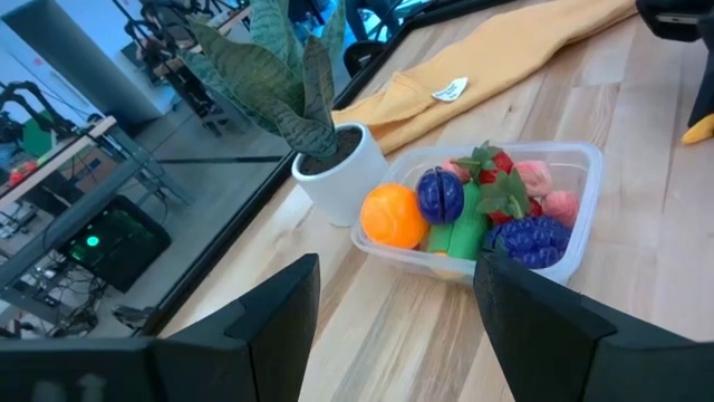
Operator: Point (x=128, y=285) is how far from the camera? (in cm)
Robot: 258 cm
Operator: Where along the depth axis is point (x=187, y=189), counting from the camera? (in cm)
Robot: 331 cm
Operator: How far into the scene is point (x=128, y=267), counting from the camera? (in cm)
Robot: 258 cm
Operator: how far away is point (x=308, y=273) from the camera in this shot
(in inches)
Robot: 4 in
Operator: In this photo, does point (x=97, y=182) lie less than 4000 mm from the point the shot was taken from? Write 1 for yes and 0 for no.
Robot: 1
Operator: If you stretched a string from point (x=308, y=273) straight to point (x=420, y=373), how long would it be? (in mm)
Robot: 200 mm
